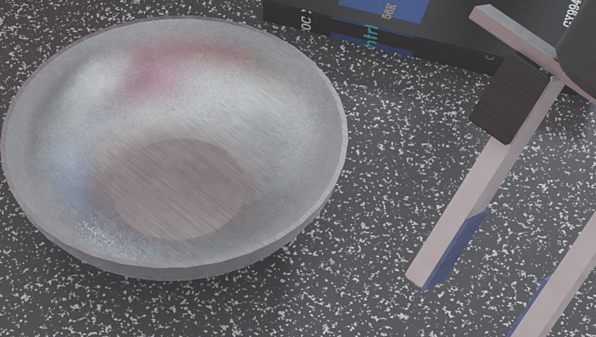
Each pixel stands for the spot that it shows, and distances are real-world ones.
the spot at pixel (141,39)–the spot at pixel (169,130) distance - 2 inches
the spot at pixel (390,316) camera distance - 32 inches
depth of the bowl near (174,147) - 35 inches
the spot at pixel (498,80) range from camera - 23 inches
